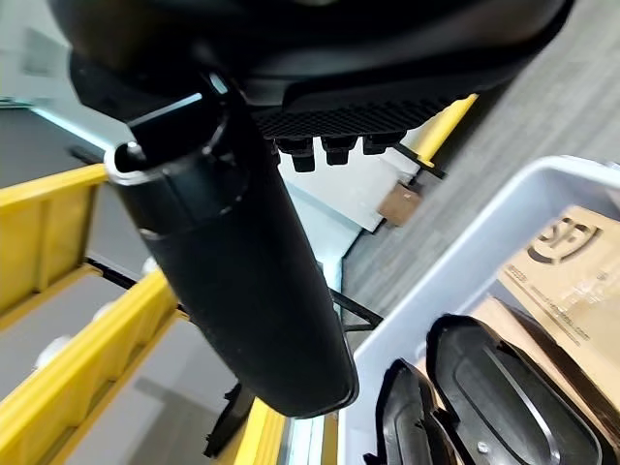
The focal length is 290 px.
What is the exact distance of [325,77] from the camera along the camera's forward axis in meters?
0.051

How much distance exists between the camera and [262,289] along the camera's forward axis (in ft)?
0.209

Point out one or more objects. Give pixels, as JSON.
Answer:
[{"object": "small cardboard box", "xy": [399, 202]}]

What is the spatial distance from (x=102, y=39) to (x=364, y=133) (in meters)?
0.056

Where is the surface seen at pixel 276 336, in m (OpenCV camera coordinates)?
(-0.008, 0.023, 0.071)

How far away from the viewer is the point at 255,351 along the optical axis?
7.2cm

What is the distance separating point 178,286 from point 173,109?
34 mm

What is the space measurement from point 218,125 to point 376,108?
0.107 ft

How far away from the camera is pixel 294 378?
8.0cm

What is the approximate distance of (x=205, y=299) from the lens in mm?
63

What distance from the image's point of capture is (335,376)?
8.5 cm

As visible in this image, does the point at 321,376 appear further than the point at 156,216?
Yes

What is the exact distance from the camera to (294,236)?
0.067 m

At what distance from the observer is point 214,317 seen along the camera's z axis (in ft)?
0.215

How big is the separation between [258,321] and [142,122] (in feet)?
0.151

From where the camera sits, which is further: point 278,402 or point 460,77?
point 278,402

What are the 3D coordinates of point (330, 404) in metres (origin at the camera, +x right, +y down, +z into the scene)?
(0.007, 0.049, 0.089)
